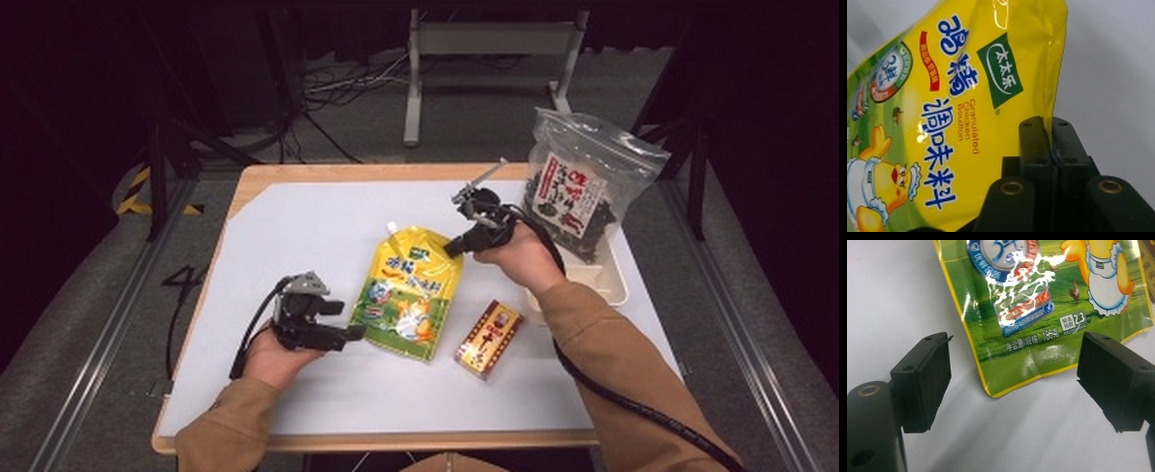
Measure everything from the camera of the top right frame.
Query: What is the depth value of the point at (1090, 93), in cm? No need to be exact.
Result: 20 centimeters
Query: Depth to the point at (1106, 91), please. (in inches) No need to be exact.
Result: 8 inches
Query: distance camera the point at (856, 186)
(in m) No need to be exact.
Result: 0.18 meters
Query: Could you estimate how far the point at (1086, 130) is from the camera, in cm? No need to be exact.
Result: 19 centimeters
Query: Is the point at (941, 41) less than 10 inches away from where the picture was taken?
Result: Yes
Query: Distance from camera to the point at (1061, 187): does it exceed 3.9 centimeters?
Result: Yes
